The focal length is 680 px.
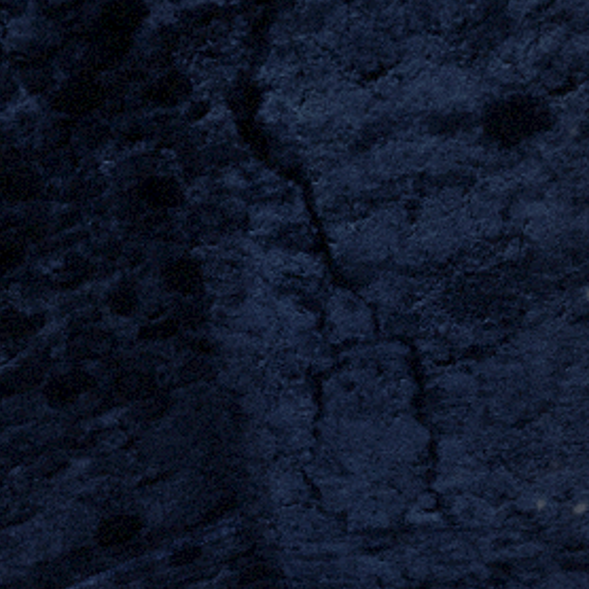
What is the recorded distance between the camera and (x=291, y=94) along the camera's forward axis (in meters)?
2.52

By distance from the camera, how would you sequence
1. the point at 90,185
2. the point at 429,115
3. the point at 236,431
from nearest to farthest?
the point at 429,115, the point at 90,185, the point at 236,431

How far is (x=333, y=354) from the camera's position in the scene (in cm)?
283

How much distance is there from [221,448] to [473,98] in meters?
1.83

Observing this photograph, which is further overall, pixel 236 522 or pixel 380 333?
pixel 236 522

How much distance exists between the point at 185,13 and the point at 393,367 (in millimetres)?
1524

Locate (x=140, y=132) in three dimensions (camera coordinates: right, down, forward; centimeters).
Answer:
(-61, -62, 270)

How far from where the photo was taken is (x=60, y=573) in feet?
9.75

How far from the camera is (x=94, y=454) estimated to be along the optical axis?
2.91 m

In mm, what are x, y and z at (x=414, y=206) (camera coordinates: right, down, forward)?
(409, -293, 2554)

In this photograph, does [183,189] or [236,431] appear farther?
[236,431]

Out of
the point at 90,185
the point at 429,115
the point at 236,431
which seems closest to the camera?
the point at 429,115

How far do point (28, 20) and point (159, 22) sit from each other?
0.47 metres

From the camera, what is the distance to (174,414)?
304 centimetres

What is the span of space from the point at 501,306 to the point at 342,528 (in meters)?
1.30

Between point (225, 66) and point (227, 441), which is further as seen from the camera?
point (227, 441)

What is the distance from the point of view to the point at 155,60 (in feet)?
8.51

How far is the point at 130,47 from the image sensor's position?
2.60m

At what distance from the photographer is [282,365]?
291cm

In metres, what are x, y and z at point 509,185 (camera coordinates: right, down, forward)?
(0.70, -0.34, 2.45)

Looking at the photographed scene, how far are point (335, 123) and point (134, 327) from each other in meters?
1.15

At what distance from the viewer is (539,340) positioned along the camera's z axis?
260 cm

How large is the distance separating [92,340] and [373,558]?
5.48 ft
